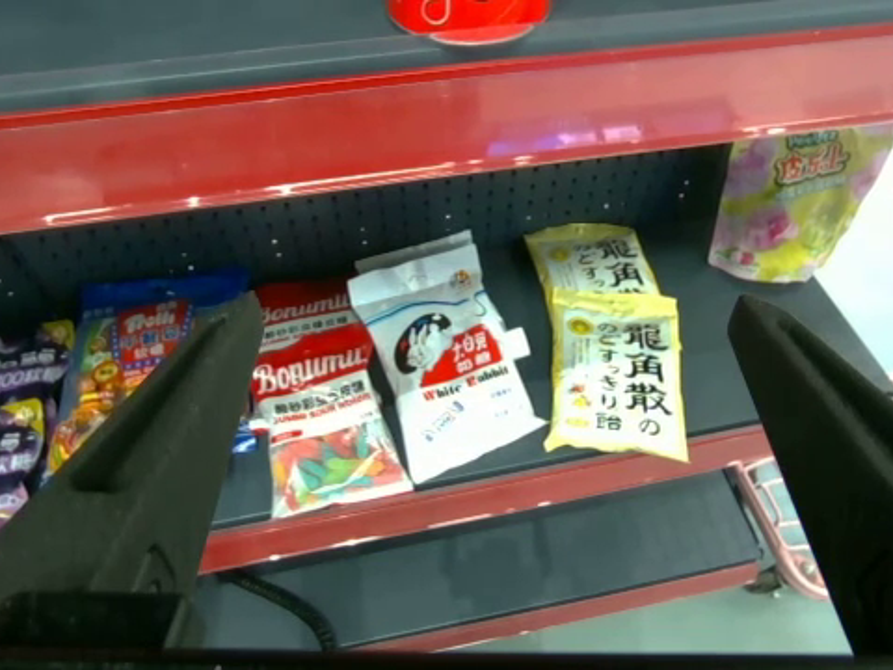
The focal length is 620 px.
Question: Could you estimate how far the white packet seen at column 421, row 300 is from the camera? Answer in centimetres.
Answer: 62.5cm

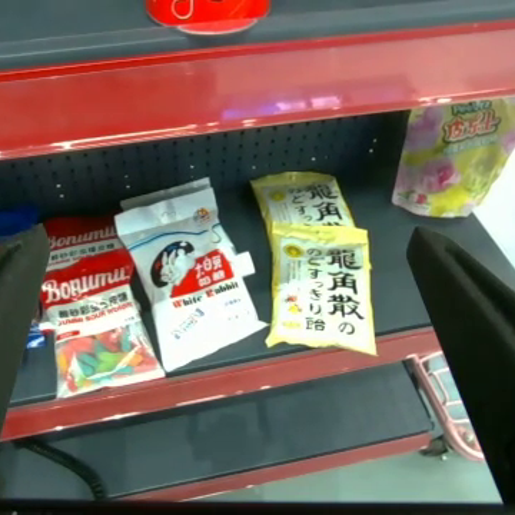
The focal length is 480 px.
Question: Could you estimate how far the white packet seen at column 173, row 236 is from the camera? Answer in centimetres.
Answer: 62.2cm

